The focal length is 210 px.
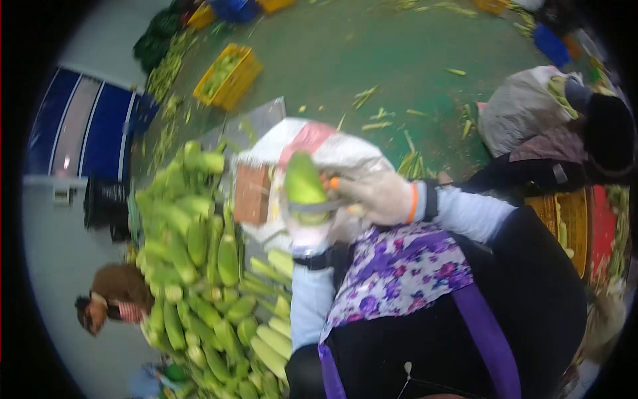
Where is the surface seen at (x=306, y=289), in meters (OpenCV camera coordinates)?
(-0.058, 0.164, 0.374)

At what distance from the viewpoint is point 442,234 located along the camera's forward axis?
0.912ft

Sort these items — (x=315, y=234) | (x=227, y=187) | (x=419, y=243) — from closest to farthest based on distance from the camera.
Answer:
(x=419, y=243) → (x=315, y=234) → (x=227, y=187)

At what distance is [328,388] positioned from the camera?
6.83 inches

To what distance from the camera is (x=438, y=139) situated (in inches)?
56.56

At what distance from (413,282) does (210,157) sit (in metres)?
0.74

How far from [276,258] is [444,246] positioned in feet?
1.65

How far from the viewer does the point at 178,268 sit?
0.56 m

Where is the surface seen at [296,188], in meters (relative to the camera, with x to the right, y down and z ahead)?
(-0.072, -0.029, 0.365)

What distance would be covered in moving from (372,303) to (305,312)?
0.618 feet

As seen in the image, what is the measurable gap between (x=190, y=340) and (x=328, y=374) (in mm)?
767

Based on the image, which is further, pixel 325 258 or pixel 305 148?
pixel 305 148

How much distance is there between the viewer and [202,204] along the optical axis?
60.4 cm

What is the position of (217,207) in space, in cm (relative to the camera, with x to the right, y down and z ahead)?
(-43.9, 0.7, 66.5)

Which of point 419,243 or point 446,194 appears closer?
point 419,243

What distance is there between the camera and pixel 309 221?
1.259 feet

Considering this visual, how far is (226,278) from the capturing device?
633 mm

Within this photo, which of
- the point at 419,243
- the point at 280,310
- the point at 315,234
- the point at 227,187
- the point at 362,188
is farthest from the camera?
the point at 227,187

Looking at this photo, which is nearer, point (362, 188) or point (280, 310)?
point (362, 188)

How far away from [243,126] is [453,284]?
0.80 meters

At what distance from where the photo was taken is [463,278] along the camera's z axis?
0.612 feet

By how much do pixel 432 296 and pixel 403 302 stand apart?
0.132 feet

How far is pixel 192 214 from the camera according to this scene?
57.1 cm
